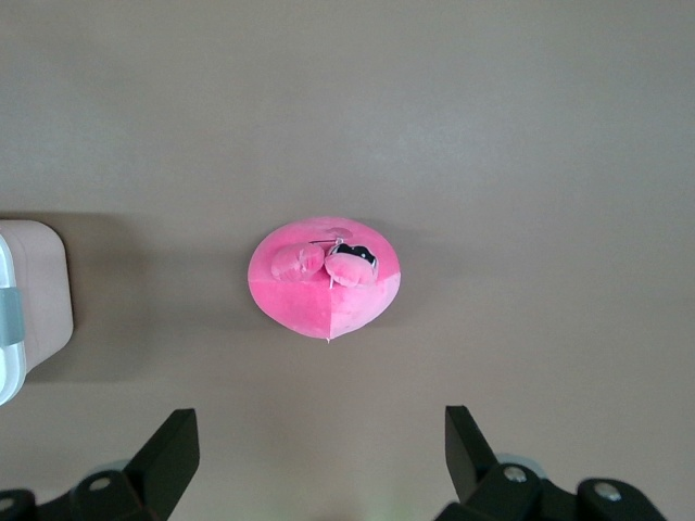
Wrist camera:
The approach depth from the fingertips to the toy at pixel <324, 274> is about 27.8 centimetres.
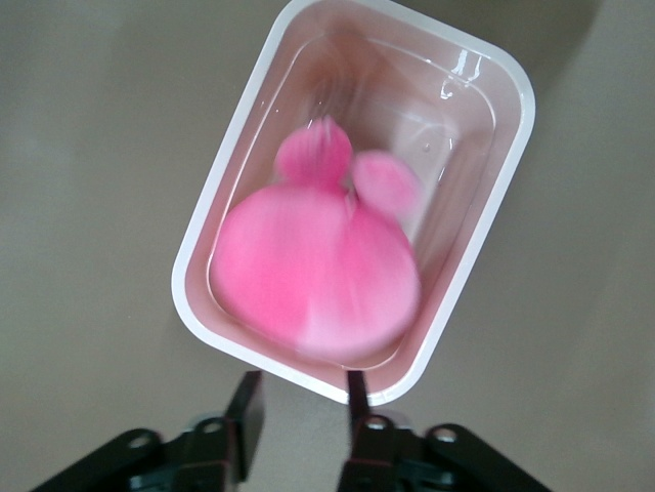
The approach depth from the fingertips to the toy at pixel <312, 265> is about 17.6 centimetres.
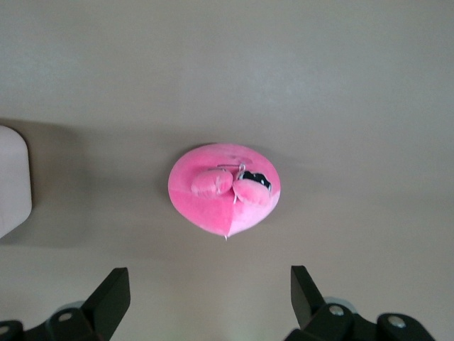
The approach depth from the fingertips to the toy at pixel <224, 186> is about 19.6 centimetres.
